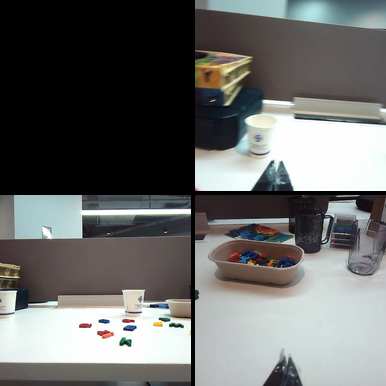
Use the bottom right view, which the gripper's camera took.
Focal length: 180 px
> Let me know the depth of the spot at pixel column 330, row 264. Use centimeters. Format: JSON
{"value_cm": 44}
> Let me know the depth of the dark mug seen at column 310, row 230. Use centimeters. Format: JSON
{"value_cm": 45}
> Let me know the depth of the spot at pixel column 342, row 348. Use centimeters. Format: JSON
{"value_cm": 25}
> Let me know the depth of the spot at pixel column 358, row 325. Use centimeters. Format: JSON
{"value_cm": 28}
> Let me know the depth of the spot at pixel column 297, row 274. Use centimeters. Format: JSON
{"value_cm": 40}
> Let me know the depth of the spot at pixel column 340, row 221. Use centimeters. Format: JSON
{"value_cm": 57}
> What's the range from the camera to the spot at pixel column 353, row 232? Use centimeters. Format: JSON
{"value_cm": 36}
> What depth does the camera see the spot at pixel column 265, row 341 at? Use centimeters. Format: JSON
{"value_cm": 26}
